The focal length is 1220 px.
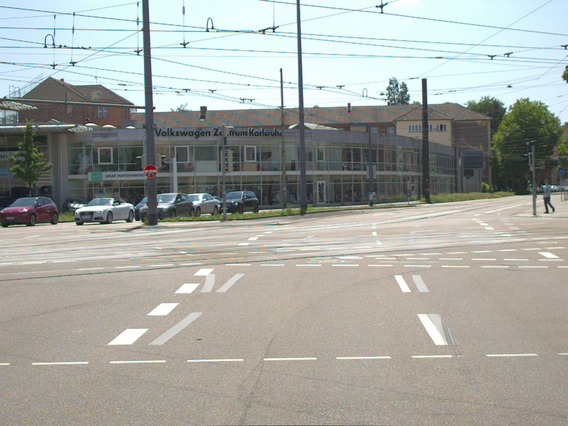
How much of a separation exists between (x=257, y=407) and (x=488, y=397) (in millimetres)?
1803

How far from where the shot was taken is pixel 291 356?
11607 millimetres

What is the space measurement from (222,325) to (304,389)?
186 inches

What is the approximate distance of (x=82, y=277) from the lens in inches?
823

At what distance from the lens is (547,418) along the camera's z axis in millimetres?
8358

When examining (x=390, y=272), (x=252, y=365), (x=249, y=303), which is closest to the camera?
(x=252, y=365)

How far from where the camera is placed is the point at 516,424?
8.17 metres

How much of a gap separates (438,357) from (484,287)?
25.2ft

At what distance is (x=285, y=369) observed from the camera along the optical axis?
35.5 feet

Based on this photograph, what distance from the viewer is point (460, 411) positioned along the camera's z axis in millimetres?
8598

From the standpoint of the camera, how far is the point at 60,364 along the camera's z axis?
1114cm

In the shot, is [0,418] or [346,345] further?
[346,345]

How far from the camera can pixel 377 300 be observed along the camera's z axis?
670 inches

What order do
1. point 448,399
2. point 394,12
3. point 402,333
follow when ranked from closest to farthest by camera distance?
point 448,399 → point 402,333 → point 394,12

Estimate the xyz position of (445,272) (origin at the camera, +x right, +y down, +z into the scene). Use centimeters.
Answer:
(291, 107, 2187)

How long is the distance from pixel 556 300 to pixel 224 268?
7391 mm

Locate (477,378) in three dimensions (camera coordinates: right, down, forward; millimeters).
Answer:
(1627, 1389, 10241)

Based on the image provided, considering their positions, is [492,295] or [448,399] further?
[492,295]

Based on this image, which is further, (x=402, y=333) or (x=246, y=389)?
(x=402, y=333)

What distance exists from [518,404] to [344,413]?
1368 millimetres

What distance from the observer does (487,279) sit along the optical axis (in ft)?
66.2

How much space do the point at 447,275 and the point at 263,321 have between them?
23.6 ft

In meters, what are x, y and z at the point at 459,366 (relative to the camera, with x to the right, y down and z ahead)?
(1.57, 1.36, 10.90)
